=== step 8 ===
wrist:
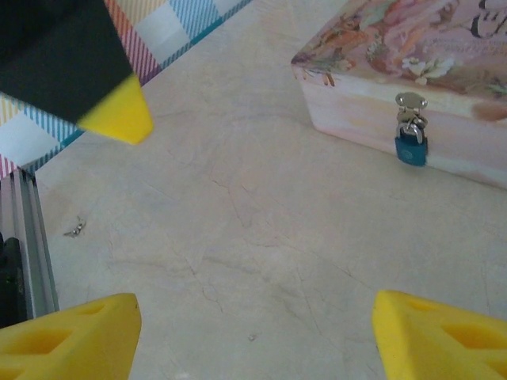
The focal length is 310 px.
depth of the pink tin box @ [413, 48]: 0.246m
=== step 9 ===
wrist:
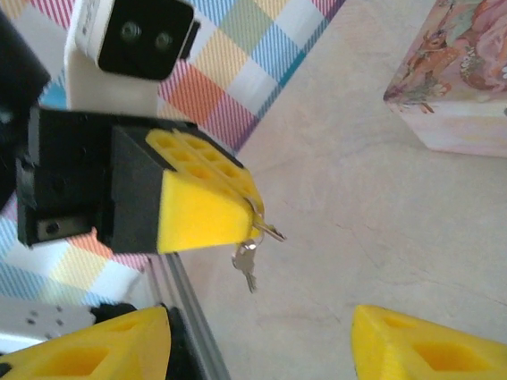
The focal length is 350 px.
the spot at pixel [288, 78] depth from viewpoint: 0.781m
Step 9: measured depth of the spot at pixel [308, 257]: 0.432m
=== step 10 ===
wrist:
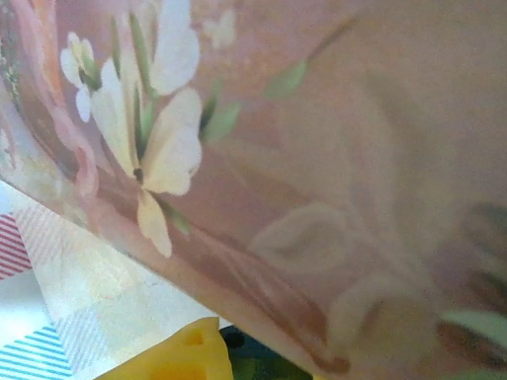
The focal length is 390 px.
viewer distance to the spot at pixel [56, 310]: 0.487m
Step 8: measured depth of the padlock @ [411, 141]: 0.252m
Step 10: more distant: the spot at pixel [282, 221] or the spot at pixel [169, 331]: The spot at pixel [169, 331]
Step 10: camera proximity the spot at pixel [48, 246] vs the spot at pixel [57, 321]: The spot at pixel [48, 246]
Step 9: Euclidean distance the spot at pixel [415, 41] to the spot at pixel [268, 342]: 0.363m
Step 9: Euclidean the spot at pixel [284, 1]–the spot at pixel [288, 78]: 0.153m
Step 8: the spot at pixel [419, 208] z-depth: 0.258m
